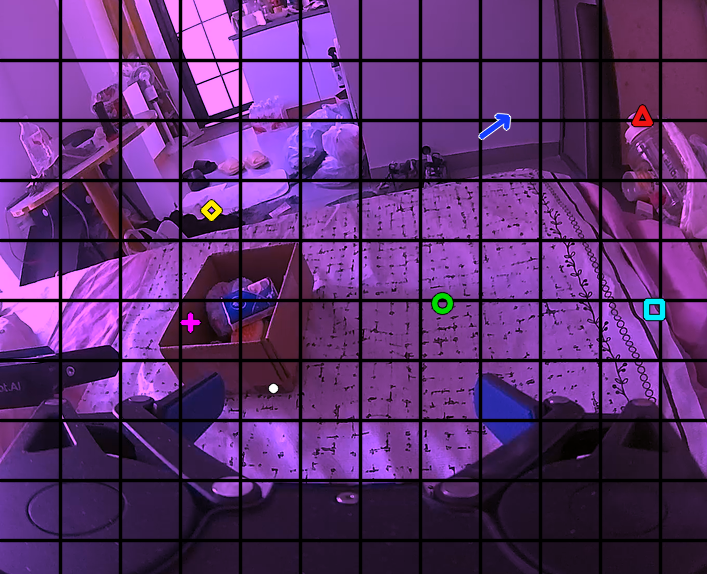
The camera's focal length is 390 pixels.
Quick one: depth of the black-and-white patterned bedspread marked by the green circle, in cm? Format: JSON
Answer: {"answer_cm": 53.5}
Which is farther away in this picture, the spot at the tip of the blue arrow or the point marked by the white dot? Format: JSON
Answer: {"answer": "spot at the tip of the blue arrow"}
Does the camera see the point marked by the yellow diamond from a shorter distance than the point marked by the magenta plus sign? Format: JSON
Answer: {"answer": false}
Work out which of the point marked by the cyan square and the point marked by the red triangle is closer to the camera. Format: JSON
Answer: {"answer": "point marked by the cyan square"}
